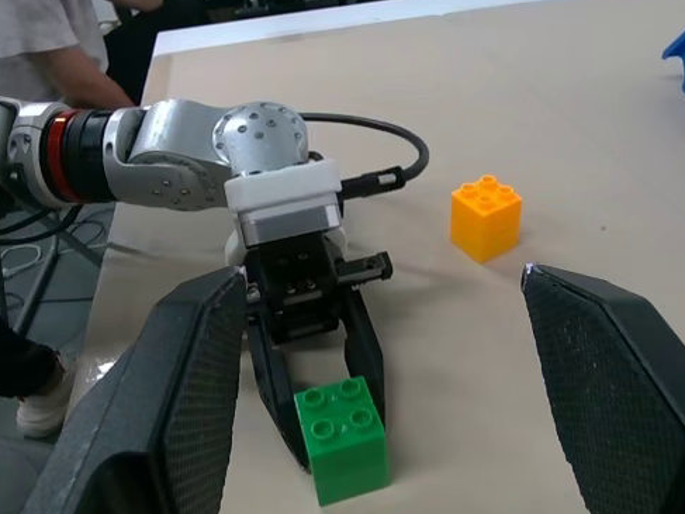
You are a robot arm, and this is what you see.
What's the range from the camera to pixel [203, 326]?
2.9 inches.
Am I right that pixel [583, 464] is closer to the camera than pixel [40, 149], or not? Answer yes or no.
Yes.
Tell me the distance from the viewpoint to pixel [639, 348].
2.8 inches.
Is it the case that pixel [116, 334] lies farther from the camera than pixel [352, 509]? Answer yes or no.
Yes.
